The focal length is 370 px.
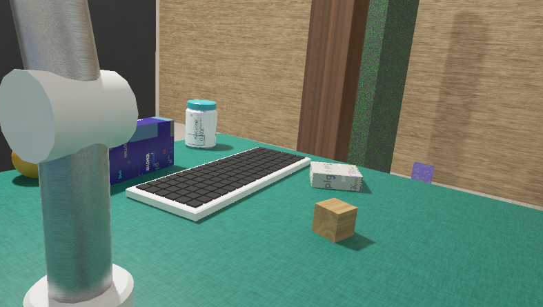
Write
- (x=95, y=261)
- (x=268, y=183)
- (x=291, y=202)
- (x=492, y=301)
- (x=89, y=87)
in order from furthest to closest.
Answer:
(x=268, y=183)
(x=291, y=202)
(x=492, y=301)
(x=95, y=261)
(x=89, y=87)

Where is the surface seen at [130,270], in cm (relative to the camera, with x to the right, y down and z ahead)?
(-13.7, 11.4, 36.5)

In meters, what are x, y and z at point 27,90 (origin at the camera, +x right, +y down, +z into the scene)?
(-0.141, -0.037, 0.216)

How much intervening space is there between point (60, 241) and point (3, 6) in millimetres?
779

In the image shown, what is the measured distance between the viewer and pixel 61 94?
216 millimetres

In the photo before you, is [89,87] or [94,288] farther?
[94,288]

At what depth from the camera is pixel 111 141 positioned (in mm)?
256

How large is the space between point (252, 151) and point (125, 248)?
408 millimetres

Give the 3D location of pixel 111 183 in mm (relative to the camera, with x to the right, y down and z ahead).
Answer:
(-246, 46, 574)

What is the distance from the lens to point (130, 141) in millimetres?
594

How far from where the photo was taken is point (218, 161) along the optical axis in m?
0.690

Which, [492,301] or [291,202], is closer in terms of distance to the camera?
[492,301]

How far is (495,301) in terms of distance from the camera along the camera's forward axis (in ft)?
1.186

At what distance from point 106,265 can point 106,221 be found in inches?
1.36

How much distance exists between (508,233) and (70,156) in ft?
1.812

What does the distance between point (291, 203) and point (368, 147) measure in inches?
55.02

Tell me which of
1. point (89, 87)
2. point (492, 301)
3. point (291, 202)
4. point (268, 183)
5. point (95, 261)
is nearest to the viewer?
point (89, 87)

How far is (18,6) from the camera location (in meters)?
0.219

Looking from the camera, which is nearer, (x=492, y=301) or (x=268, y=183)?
(x=492, y=301)

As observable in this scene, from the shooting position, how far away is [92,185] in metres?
0.249

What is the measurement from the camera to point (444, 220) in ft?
1.798

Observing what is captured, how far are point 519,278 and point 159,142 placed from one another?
1.814 ft

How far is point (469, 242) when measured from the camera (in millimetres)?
483
